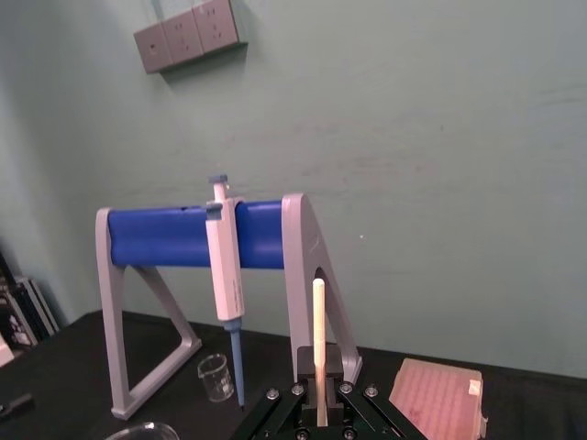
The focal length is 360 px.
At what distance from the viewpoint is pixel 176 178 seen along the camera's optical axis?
37.44 inches

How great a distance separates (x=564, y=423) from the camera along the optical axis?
1.210 ft

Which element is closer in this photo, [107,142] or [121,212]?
[121,212]

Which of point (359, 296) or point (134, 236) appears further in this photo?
point (359, 296)

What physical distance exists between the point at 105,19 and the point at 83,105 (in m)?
0.255

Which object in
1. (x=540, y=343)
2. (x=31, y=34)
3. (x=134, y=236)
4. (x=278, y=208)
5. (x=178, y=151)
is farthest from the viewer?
(x=31, y=34)

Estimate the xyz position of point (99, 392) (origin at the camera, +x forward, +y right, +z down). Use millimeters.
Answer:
(550, -304, 257)

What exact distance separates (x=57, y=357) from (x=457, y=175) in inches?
31.88

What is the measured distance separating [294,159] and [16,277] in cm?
145.0

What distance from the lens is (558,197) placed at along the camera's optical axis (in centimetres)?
59.8

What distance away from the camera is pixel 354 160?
2.379ft

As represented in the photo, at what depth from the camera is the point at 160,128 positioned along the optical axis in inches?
35.92

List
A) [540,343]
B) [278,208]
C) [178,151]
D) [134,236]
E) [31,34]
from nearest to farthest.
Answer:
[278,208]
[134,236]
[540,343]
[178,151]
[31,34]

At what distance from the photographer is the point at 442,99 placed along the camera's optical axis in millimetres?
618

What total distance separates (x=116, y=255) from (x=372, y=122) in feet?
1.620

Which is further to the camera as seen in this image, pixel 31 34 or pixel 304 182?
pixel 31 34

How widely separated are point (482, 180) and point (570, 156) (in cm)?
13.0

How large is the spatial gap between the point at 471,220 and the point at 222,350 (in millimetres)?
504

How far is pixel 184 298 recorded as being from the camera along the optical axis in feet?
3.669

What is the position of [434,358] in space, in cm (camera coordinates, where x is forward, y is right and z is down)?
(47.6, 18.2, 17.7)

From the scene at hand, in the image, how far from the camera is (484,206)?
25.66 inches

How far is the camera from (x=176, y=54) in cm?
76.1

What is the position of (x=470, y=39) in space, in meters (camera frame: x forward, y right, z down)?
(0.571, 0.277, -0.297)
